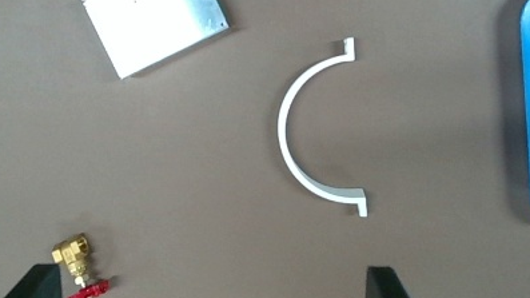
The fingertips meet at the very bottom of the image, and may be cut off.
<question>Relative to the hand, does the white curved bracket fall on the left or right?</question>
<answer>Right, judging by the image.</answer>
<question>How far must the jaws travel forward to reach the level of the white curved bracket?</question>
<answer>Something like 41.1 centimetres.</answer>
